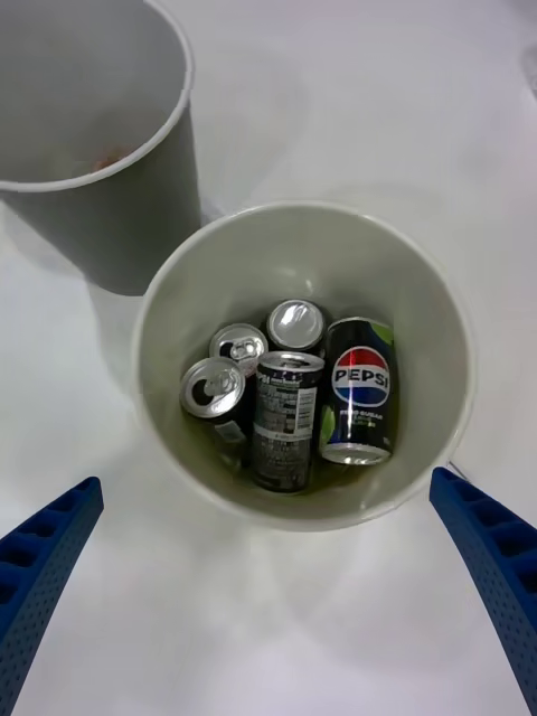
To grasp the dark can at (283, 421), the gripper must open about 4.6 cm.
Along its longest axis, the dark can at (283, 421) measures 10.9 cm.
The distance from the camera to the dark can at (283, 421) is 33.0 cm.
